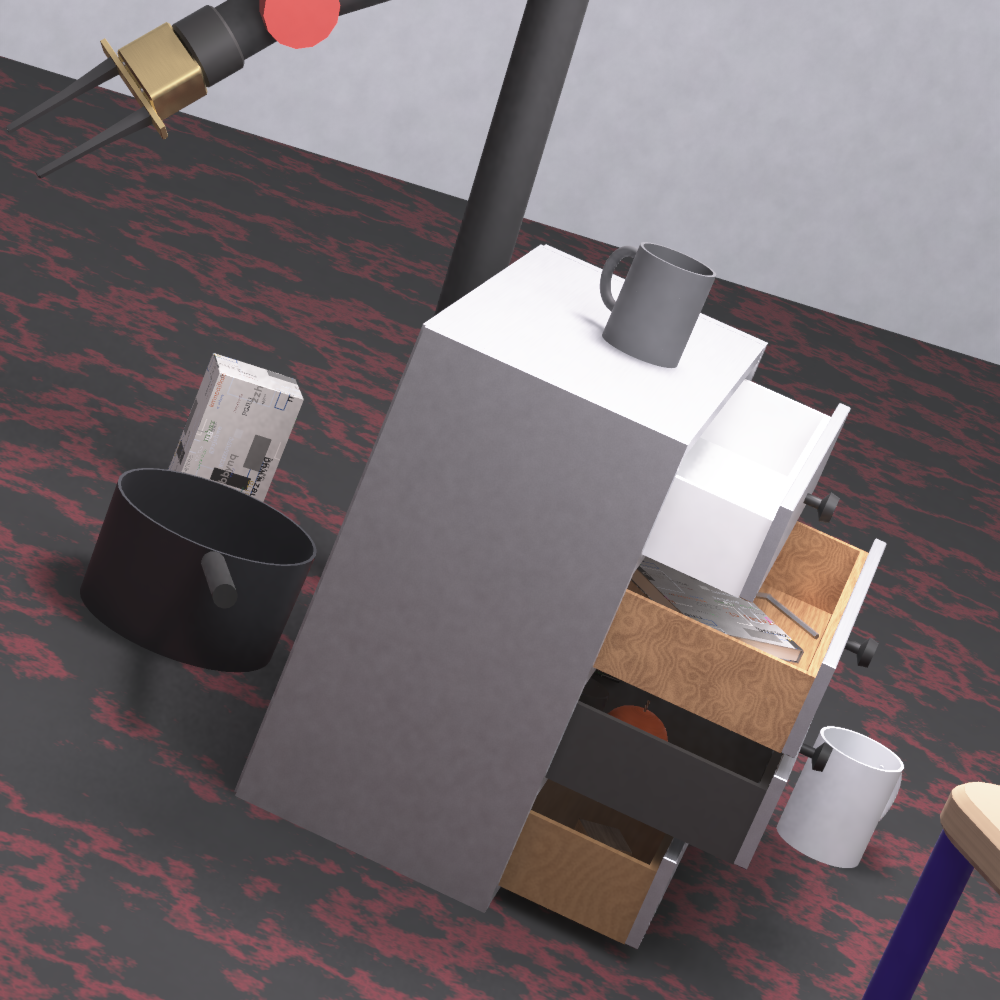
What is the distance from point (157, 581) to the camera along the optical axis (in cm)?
293.1

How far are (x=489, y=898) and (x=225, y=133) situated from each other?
269.4 centimetres

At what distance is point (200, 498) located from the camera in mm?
3103

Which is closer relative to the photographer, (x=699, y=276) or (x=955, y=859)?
(x=955, y=859)

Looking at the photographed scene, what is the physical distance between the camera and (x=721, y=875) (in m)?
2.98

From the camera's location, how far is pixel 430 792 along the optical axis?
8.783ft

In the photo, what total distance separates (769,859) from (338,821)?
548 millimetres

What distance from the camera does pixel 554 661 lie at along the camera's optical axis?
2.63m

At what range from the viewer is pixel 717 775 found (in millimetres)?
2650

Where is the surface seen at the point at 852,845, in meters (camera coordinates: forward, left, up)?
(3.119, -0.346, -0.339)

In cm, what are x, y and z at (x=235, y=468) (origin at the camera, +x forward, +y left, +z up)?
(333.4, 27.7, 3.3)

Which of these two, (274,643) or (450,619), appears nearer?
(450,619)

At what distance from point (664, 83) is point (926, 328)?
74.5 cm

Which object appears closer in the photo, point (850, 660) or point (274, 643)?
point (274, 643)

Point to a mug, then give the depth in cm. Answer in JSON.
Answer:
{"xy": [841, 799], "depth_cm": 309.9}

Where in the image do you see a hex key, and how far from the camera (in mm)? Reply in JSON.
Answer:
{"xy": [788, 613], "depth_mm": 2997}

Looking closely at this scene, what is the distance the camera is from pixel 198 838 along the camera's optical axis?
2.61 meters

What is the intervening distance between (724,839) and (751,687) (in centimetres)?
13.5

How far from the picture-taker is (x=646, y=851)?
2908 mm
